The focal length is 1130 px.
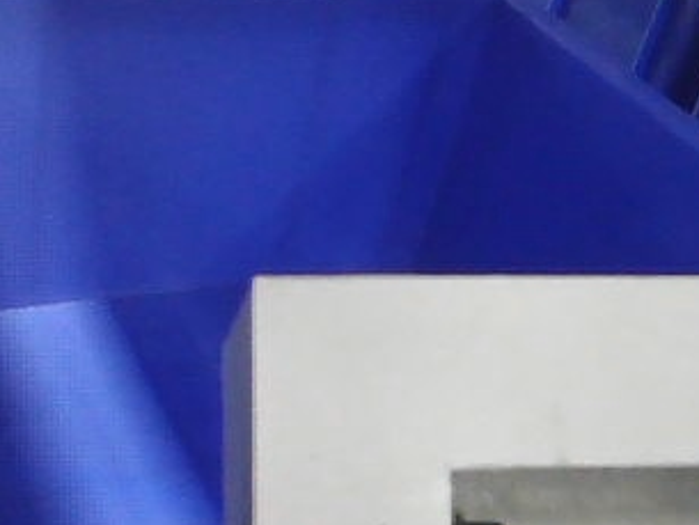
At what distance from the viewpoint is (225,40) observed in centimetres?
49.7

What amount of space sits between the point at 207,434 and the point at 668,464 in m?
0.39

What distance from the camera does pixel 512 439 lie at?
111mm

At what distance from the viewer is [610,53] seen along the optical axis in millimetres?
763

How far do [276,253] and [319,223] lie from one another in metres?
0.03

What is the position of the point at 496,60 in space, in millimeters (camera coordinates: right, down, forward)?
(71, -98, 555)

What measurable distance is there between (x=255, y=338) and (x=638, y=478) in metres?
0.05

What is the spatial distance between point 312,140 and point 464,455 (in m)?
0.45

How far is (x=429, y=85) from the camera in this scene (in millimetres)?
564

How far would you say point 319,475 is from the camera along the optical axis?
0.11 m

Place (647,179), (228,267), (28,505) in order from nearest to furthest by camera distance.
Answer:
(28,505) < (647,179) < (228,267)

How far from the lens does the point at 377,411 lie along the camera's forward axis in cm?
10.9

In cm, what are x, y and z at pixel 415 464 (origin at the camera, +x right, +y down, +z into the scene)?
(0.6, 2.0, 10.9)

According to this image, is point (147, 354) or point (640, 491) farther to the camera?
point (147, 354)

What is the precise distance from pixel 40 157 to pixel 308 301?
40.0 cm

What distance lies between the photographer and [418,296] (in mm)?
111

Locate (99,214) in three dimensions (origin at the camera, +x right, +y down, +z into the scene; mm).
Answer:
(-115, -22, 516)

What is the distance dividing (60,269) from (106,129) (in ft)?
0.24

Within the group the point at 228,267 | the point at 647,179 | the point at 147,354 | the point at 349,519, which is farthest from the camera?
the point at 228,267

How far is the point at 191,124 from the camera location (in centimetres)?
51.4

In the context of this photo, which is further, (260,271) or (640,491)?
(260,271)

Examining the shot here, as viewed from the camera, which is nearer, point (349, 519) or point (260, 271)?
point (349, 519)

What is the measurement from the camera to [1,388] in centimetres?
47.8
